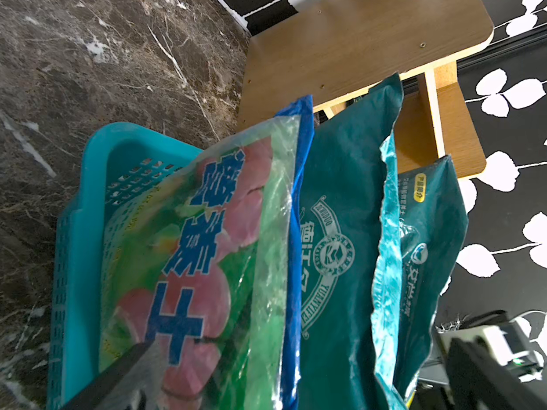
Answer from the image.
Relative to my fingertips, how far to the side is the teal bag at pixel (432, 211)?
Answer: right 10.6 centimeters
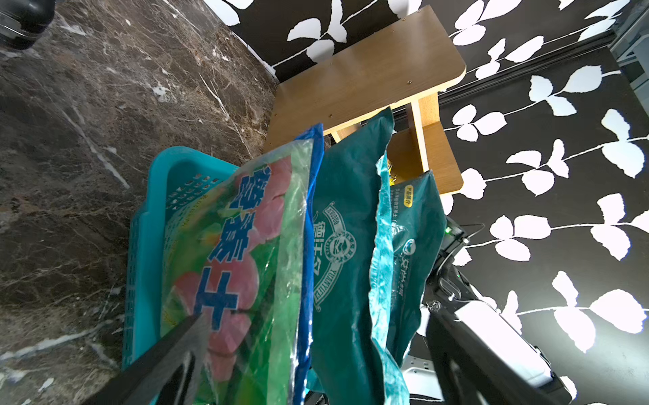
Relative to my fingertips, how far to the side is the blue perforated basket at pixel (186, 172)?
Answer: left 12.5 centimeters
